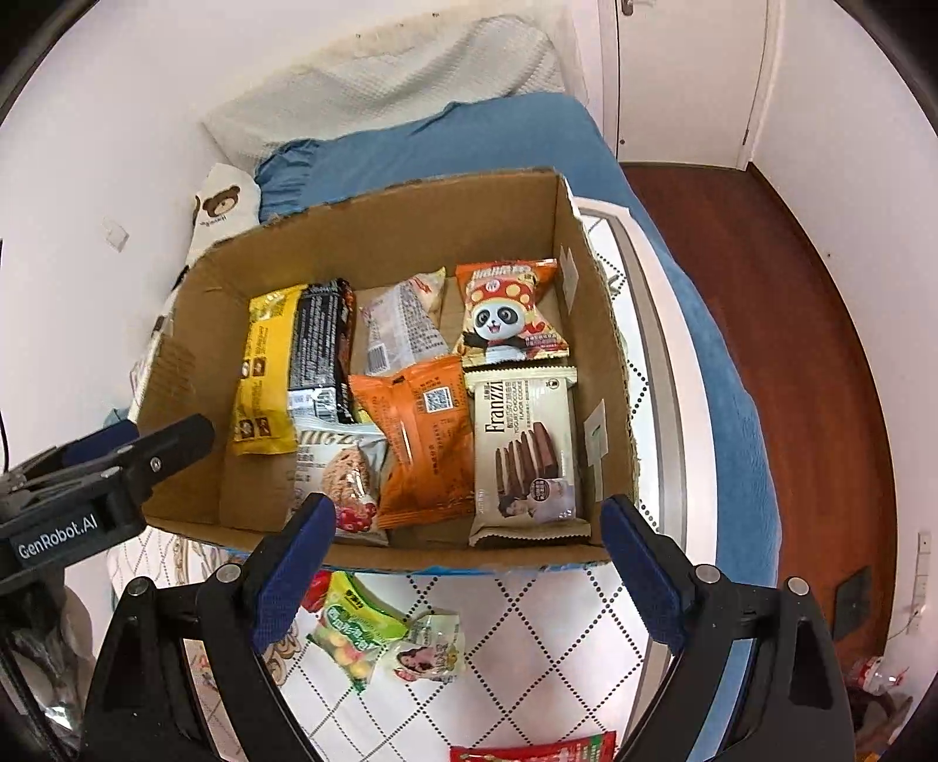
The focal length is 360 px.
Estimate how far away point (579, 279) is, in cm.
22.4
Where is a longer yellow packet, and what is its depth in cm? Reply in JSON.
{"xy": [262, 419], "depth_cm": 28.0}
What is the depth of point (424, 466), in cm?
23.4
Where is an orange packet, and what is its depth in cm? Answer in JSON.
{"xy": [418, 405], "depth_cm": 24.1}
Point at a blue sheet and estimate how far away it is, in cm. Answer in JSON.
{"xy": [539, 128], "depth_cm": 90.3}
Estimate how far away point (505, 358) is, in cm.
27.3
